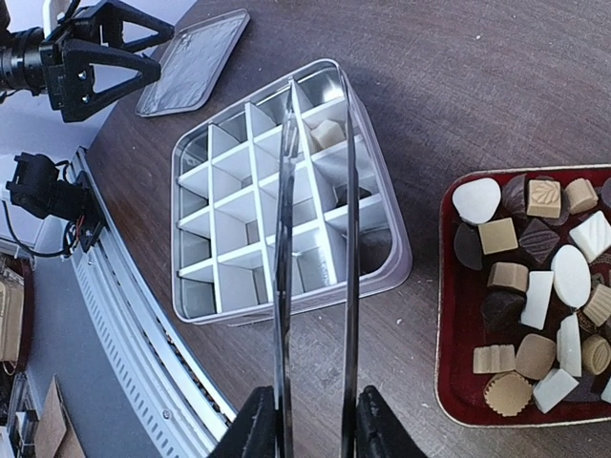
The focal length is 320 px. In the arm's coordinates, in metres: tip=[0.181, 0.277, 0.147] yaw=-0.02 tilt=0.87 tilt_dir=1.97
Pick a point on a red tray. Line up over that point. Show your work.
Red tray: at (459, 388)
Going straight down, the gripper lands at: (401, 364)
Gap right in the image ≈ 0.040 m
Gap up in the image ≈ -0.020 m
Image right, in the arm's axes = (cos(yaw), sin(yaw)) = (cos(-0.02), sin(-0.02)) = (1.000, -0.020)
Image up, in the arm's axes = (-sin(yaw), cos(yaw)) = (0.020, 1.000)
Move = gap right × image right + gap up × image up = 0.040 × (1.000, -0.020) + (-0.020) × (0.020, 1.000) = (0.040, -0.021) m
Goal = tip + move = (0.181, 0.277) + (0.040, -0.021) = (0.221, 0.256) m
Distance to move = √(0.040² + (-0.021)²) = 0.045 m
Lined up to begin with (within 0.02 m)? 0.045 ≥ 0.02, so no
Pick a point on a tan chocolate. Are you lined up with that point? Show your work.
Tan chocolate: at (497, 234)
Going straight down, the gripper lands at: (401, 364)
Gap right in the image ≈ 0.075 m
Gap up in the image ≈ 0.077 m
Image right, in the arm's axes = (cos(yaw), sin(yaw)) = (cos(-0.02), sin(-0.02)) = (1.000, -0.020)
Image up, in the arm's axes = (-sin(yaw), cos(yaw)) = (0.020, 1.000)
Move = gap right × image right + gap up × image up = 0.075 × (1.000, -0.020) + 0.077 × (0.020, 1.000) = (0.077, 0.075) m
Goal = tip + move = (0.181, 0.277) + (0.077, 0.075) = (0.258, 0.352) m
Distance to move = √(0.077² + 0.075²) = 0.107 m
Lined up (within 0.02 m)? 0.107 ≥ 0.02, so no
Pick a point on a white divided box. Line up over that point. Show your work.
White divided box: at (225, 159)
Going straight down, the gripper lands at: (401, 364)
Gap right in the image ≈ -0.122 m
Gap up in the image ≈ 0.169 m
Image right, in the arm's axes = (cos(yaw), sin(yaw)) = (cos(-0.02), sin(-0.02)) = (1.000, -0.020)
Image up, in the arm's axes = (-sin(yaw), cos(yaw)) = (0.020, 1.000)
Move = gap right × image right + gap up × image up = -0.122 × (1.000, -0.020) + 0.169 × (0.020, 1.000) = (-0.119, 0.171) m
Goal = tip + move = (0.181, 0.277) + (-0.119, 0.171) = (0.062, 0.448) m
Distance to move = √((-0.119)² + 0.171²) = 0.208 m
Lined up to begin with (within 0.02 m)? 0.208 ≥ 0.02, so no
